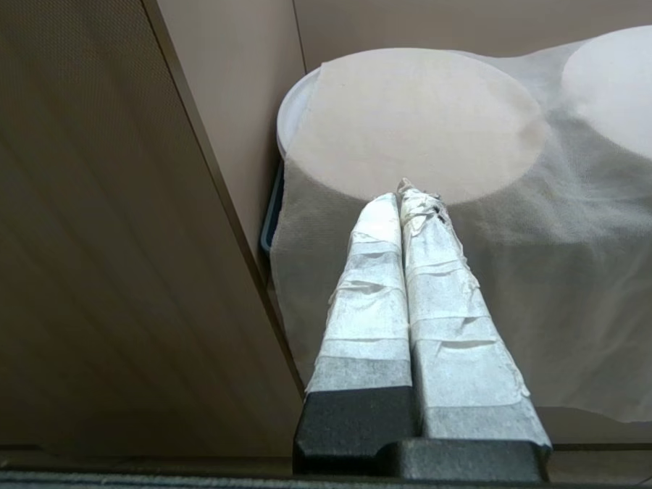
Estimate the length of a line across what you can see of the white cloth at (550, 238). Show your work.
Real size ≈ 38.7 cm
Opposite edges: (543, 407), (559, 46)
Apparent size = √((559 - 543)² + (407 - 46)²) = 361 px
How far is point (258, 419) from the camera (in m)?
0.570
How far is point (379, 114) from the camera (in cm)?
43.4
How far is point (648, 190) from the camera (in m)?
0.359
